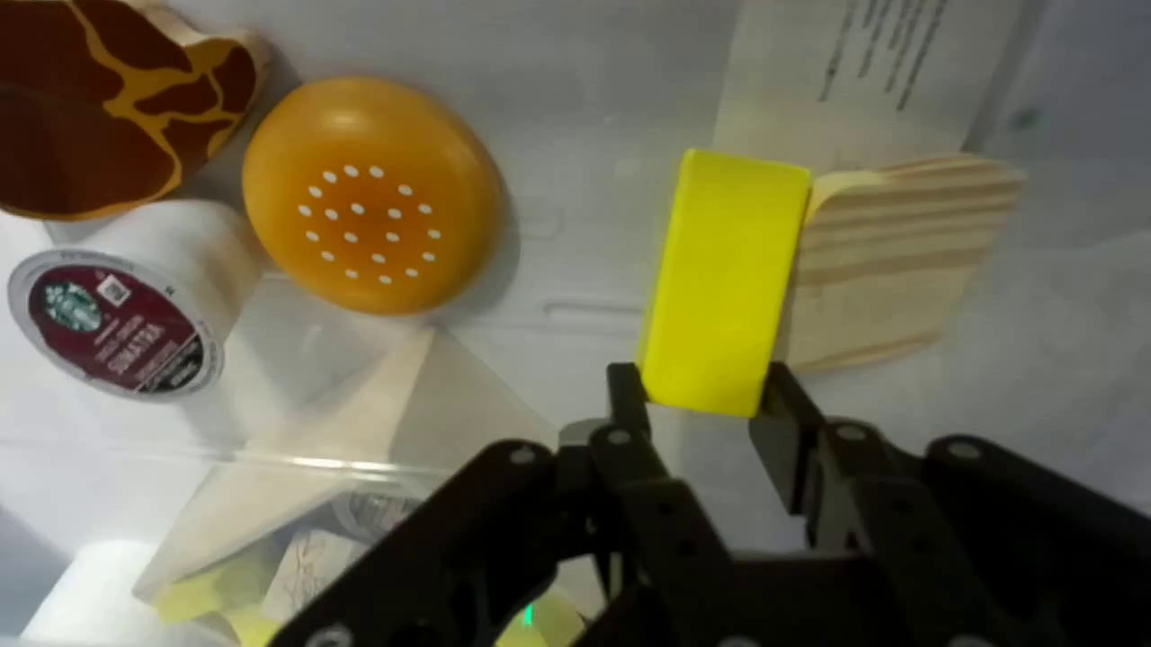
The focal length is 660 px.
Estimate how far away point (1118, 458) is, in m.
0.241
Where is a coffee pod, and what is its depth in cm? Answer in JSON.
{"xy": [116, 324], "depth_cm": 17.1}
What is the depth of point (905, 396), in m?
0.229
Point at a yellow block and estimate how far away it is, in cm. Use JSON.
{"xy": [729, 278], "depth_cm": 15.2}
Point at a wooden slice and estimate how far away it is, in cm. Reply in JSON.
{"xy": [898, 261], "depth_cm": 18.1}
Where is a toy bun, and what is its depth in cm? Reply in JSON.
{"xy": [374, 197], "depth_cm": 17.5}
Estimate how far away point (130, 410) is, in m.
0.263
